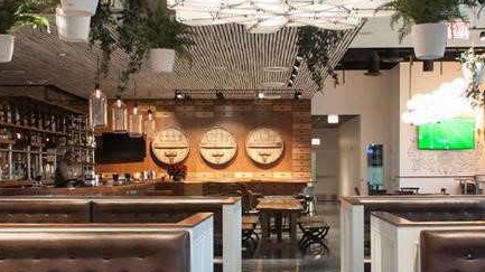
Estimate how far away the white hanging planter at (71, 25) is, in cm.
534.8
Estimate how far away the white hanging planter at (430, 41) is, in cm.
572.7
